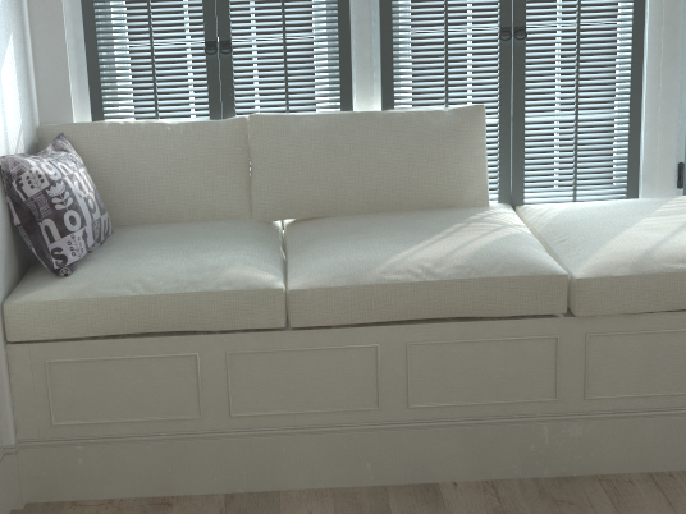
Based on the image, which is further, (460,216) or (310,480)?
(460,216)

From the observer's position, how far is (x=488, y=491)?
129 inches

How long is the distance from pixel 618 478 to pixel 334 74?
60.1 inches

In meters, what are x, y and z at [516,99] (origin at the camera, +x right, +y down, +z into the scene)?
(0.57, -0.52, 3.76)

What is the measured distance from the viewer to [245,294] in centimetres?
311

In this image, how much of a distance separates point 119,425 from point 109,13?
132 centimetres

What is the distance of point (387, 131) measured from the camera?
3663 mm

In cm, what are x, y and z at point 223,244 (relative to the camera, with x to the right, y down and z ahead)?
(-36, -4, 338)

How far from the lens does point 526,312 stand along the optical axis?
3179mm

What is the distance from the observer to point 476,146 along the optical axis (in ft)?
12.1

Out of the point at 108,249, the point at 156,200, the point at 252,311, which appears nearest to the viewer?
the point at 252,311

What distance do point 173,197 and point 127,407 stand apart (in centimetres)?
75

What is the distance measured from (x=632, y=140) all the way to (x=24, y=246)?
6.60ft

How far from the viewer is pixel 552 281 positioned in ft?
10.4

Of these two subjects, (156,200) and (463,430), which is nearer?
(463,430)

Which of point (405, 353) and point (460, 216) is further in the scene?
point (460, 216)

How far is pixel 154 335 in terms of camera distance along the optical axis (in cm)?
315

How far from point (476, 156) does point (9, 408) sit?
5.42ft

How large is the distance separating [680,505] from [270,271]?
50.7 inches

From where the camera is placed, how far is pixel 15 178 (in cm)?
314

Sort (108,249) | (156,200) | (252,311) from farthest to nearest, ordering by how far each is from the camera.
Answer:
(156,200)
(108,249)
(252,311)

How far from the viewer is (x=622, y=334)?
3221 millimetres

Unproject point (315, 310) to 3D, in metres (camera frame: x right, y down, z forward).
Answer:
(-0.08, 0.15, 3.13)
